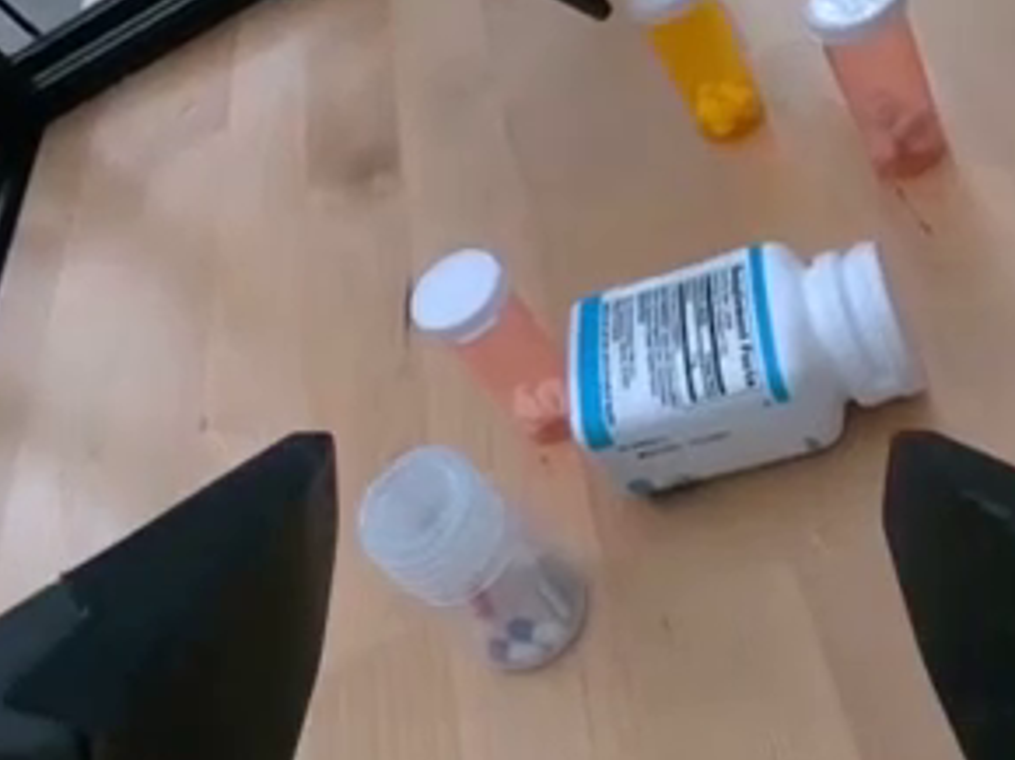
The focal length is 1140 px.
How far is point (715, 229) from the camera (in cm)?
35.7
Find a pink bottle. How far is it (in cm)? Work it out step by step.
Pixel: (859, 5)
Endpoints: (836, 81), (921, 59)
Span in the image = √((921 − 836)² + (81 − 59)²) = 88 px
Actual span ≈ 2.3 cm
Depth = focal length × actual span / span in the image = 1140 × 2.3 / 88 = 29.8 cm
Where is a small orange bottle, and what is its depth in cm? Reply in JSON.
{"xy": [680, 12], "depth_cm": 34.7}
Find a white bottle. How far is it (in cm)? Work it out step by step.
Pixel: (726, 355)
Endpoints: (571, 409), (894, 317)
Span in the image = √((894 − 571)² + (409 − 317)²) = 336 px
Actual span ≈ 8.1 cm
Depth = focal length × actual span / span in the image = 1140 × 8.1 / 336 = 27.5 cm
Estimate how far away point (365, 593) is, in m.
0.332
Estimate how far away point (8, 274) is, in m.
0.582
